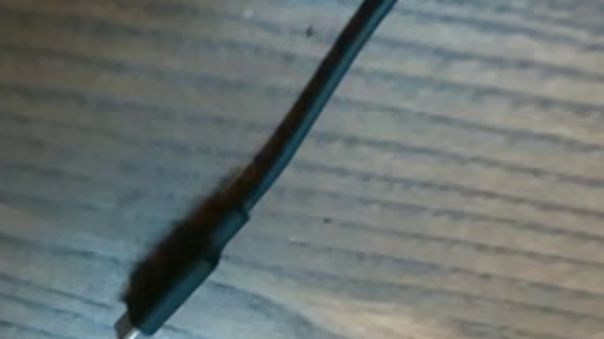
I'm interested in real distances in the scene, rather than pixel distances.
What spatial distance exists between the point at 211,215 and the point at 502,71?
0.069 m

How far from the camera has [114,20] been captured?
0.454ft

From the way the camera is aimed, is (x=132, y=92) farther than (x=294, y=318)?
No

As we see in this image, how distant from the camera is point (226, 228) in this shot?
0.512ft

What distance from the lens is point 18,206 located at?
0.149 meters

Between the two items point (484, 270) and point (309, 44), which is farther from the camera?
point (484, 270)

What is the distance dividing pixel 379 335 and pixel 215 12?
0.285ft

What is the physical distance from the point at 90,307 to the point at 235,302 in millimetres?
34

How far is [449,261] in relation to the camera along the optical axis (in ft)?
0.554

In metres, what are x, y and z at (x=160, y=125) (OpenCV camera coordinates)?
(-0.030, -0.009, 0.147)

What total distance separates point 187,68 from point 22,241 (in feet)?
0.175

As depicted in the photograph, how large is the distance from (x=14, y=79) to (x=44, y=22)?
1.3cm

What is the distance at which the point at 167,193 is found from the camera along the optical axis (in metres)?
0.153

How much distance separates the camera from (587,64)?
155mm

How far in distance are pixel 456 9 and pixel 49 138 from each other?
8.7 centimetres

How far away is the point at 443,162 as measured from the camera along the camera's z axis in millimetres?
159

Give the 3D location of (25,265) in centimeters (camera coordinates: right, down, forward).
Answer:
(-6.2, 2.2, 15.5)

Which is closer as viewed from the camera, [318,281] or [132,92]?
[132,92]

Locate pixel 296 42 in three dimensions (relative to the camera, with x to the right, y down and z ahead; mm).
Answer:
(-1, -25, 145)

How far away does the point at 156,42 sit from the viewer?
0.463ft

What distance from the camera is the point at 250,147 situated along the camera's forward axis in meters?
0.152
